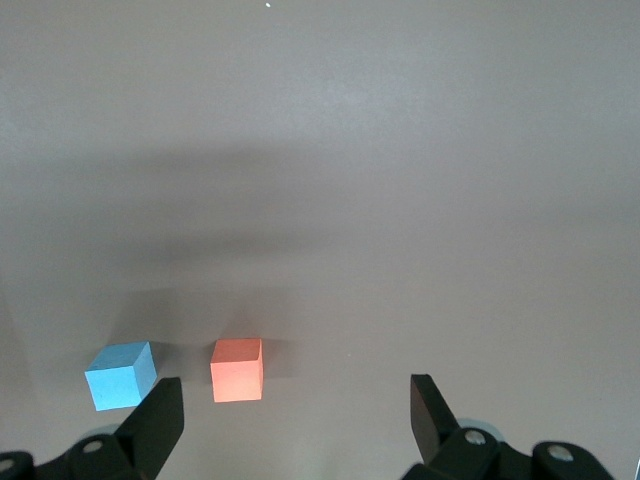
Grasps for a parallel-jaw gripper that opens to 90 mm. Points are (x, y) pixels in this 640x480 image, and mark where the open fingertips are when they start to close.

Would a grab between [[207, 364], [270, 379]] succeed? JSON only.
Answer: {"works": true}

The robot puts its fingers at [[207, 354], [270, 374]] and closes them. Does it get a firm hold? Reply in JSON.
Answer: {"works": true}

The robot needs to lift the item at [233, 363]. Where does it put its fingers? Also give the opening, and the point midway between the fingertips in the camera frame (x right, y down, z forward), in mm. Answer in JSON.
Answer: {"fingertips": [[208, 370], [269, 366]], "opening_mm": 82, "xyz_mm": [-114, 173, 528]}

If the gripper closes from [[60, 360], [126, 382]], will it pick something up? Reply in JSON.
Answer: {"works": false, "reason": "finger_hits_object"}

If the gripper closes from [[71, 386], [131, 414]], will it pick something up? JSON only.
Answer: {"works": false, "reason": "slips"}

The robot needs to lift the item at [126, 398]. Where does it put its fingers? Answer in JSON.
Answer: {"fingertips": [[88, 362], [151, 386]]}

